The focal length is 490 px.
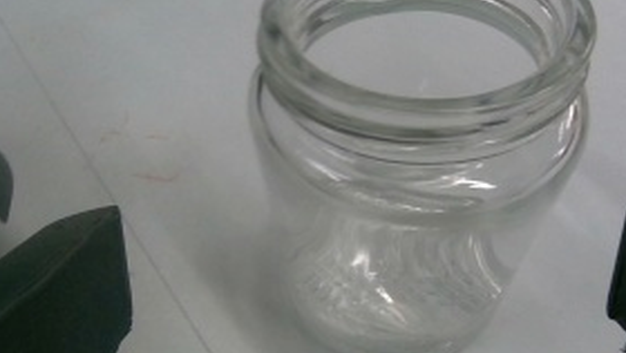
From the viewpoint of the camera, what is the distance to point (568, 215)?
0.179 meters

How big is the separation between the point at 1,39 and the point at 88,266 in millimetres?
268

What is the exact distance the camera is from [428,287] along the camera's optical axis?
0.535ft

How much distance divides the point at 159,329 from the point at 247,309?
3.0cm

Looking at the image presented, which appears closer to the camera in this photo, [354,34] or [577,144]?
[577,144]

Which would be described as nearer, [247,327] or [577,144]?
[247,327]

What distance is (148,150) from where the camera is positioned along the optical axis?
0.713ft

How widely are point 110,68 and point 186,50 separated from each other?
4.0 cm

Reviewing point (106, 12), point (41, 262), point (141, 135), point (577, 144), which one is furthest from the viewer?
point (106, 12)

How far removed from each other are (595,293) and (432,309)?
5.5 centimetres

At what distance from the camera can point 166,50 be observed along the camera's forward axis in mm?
265

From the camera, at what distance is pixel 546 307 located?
157mm

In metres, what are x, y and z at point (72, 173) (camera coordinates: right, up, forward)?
(-0.104, 0.001, 0.212)

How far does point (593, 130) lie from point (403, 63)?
0.308 feet

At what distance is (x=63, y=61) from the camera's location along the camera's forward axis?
0.867 ft

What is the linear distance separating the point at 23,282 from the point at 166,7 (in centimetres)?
25.9

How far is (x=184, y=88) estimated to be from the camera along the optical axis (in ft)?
0.800

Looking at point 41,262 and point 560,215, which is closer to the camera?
point 41,262

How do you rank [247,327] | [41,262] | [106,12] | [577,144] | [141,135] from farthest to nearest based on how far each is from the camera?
[106,12]
[141,135]
[577,144]
[247,327]
[41,262]

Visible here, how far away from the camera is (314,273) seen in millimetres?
171

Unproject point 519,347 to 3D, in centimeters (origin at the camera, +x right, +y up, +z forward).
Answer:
(6.5, -5.4, 14.9)

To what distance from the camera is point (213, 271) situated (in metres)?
0.175

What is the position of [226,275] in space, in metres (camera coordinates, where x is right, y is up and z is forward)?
(-0.031, -0.036, 0.174)
